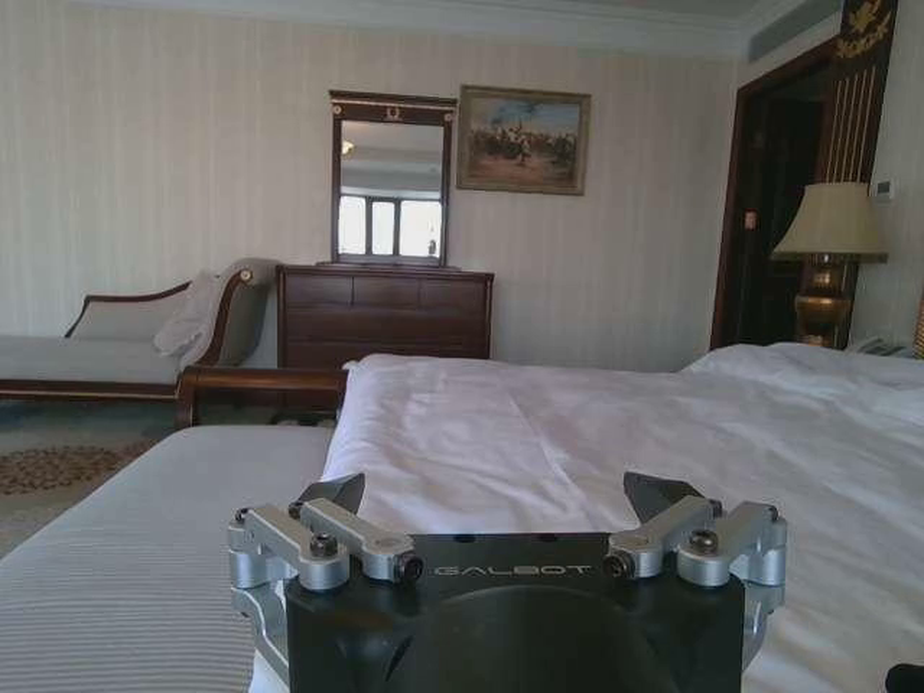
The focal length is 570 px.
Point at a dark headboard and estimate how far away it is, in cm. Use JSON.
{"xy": [344, 314], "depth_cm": 302.7}
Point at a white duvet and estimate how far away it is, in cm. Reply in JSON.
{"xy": [467, 446], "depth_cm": 88.0}
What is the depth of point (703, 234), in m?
3.687
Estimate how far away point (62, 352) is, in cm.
279.7
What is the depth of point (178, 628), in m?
0.682
